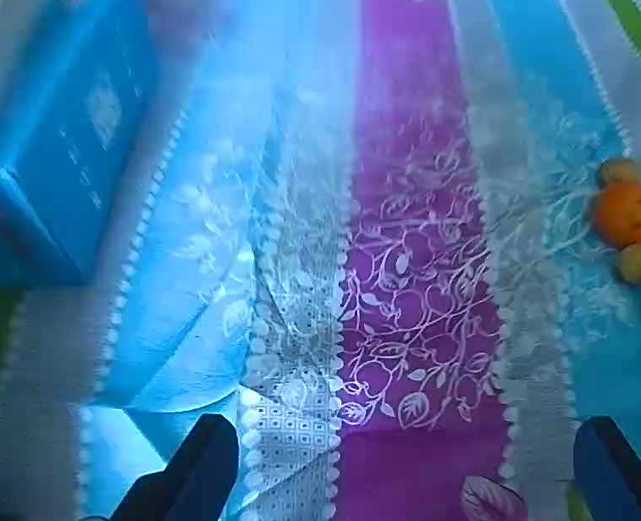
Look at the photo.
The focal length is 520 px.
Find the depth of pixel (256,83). About 32.6 cm.
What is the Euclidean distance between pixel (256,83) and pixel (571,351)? About 24.9 cm.
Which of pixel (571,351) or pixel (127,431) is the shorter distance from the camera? Pixel (127,431).
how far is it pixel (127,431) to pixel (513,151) About 26.6 cm.
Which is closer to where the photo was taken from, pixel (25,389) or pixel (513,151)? Pixel (25,389).
